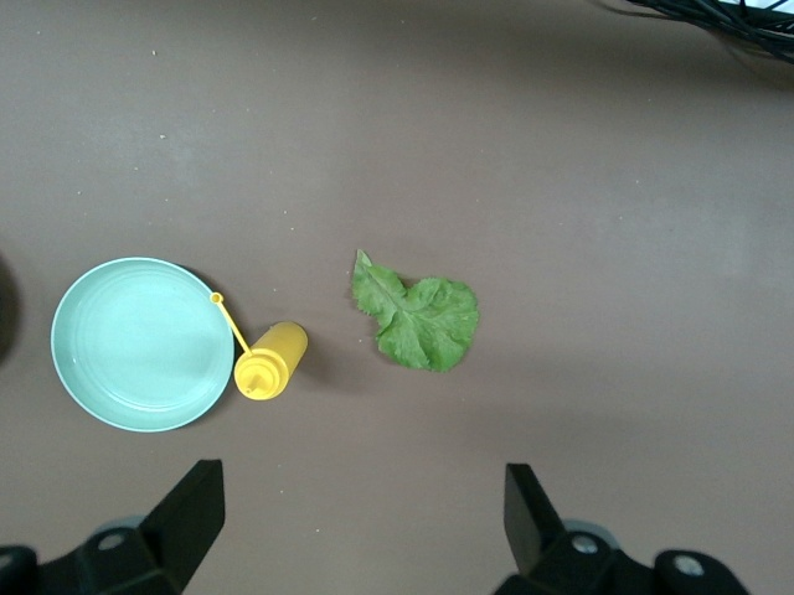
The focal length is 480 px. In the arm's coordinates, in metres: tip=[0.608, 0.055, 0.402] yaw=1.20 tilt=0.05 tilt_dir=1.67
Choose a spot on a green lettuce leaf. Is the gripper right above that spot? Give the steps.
Green lettuce leaf: pixel (428, 319)
Where the gripper would land: (371, 319)
Gap right in the image ~ 0.066 m
Gap up in the image ~ 0.000 m
Image right, in the arm's axes = (cos(yaw), sin(yaw)) = (cos(1.20), sin(1.20)) = (0.362, 0.932)
Image up, in the arm's axes = (-sin(yaw), cos(yaw)) = (-0.932, 0.362)
Move = gap right * image right + gap up * image up = 0.066 * (0.362, 0.932) + 0.000 * (-0.932, 0.362) = (0.024, 0.062) m
Goal = tip + move = (0.608, 0.055) + (0.024, 0.062) = (0.632, 0.117) m
Length of the move = sqrt(0.024**2 + 0.062**2) = 0.066 m
Lined up (within 0.02 m)? 0.066 >= 0.02, so no
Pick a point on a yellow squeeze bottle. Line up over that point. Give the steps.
Yellow squeeze bottle: pixel (266, 366)
Where the gripper would land: (371, 319)
Gap right in the image ~ -0.091 m
Gap up in the image ~ -0.018 m
Image right, in the arm's axes = (cos(yaw), sin(yaw)) = (cos(1.20), sin(1.20)) = (0.362, 0.932)
Image up, in the arm's axes = (-sin(yaw), cos(yaw)) = (-0.932, 0.362)
Move = gap right * image right + gap up * image up = -0.091 * (0.362, 0.932) + (-0.018) * (-0.932, 0.362) = (-0.016, -0.091) m
Goal = tip + move = (0.608, 0.055) + (-0.016, -0.091) = (0.592, -0.036) m
Length of the move = sqrt((-0.016)**2 + (-0.091)**2) = 0.092 m
Lined up before moving (within 0.02 m)? 0.092 >= 0.02, so no
